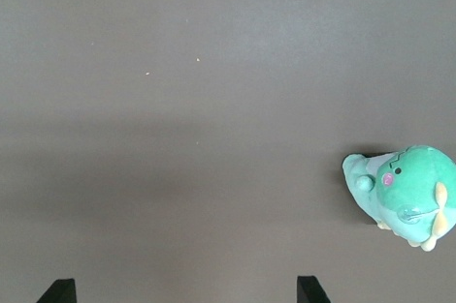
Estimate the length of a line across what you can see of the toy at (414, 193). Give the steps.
Actual size ≈ 14.1 cm
Edges: (375, 156), (451, 228)
Apparent size = √((451 - 375)² + (228 - 156)²) = 105 px
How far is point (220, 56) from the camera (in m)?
0.592
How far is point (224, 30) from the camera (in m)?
0.584
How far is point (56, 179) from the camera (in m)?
0.642
